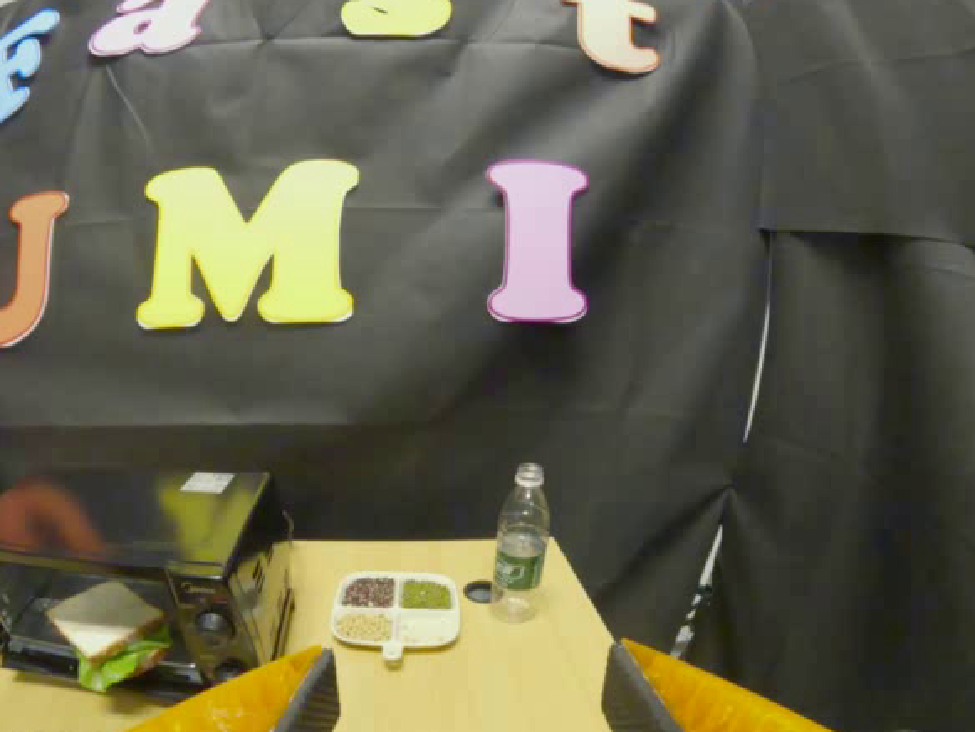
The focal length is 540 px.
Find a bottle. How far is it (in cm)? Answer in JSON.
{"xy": [526, 516], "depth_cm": 59.4}
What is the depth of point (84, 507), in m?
0.469
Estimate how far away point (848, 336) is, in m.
0.654
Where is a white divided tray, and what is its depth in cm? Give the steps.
Position in the image: (422, 625)
Edges: (331, 614), (459, 621)
Span in the image = √((459 - 331)² + (621 - 614)²) = 128 px
Physical span ≈ 15.2 cm
Depth = focal length · physical span / span in the image = 540 · 15.2 / 128 = 64.1 cm
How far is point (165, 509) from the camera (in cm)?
48.3
